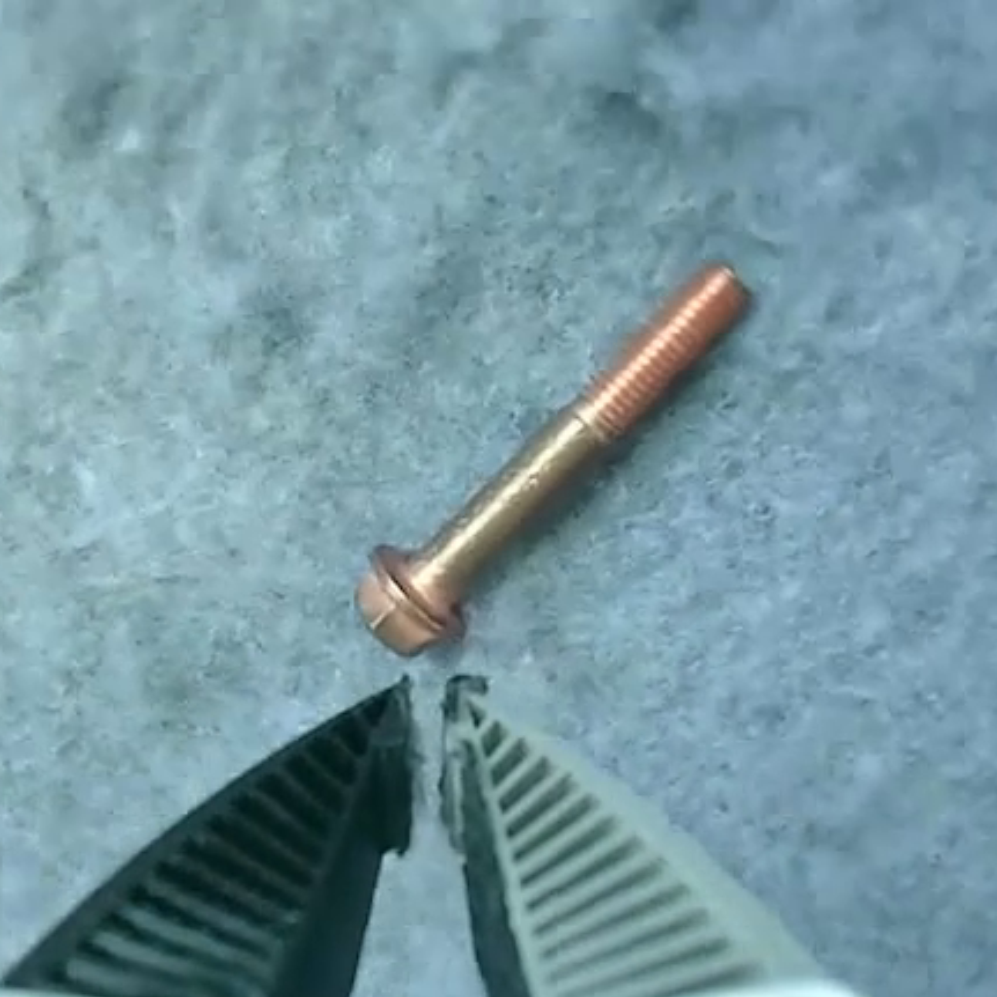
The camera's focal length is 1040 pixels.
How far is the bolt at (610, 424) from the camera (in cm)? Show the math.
True span ≈ 7.3 cm
Edge pixels: (370, 631), (744, 310)
Span in pixels = √((744 - 370)² + (631 - 310)²) = 493 px
Depth = focal length × true span / span in pixels = 1040 × 7.3 / 493 = 15.4 cm
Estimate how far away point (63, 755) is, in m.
0.189
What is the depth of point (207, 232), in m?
0.158
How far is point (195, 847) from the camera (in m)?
0.101
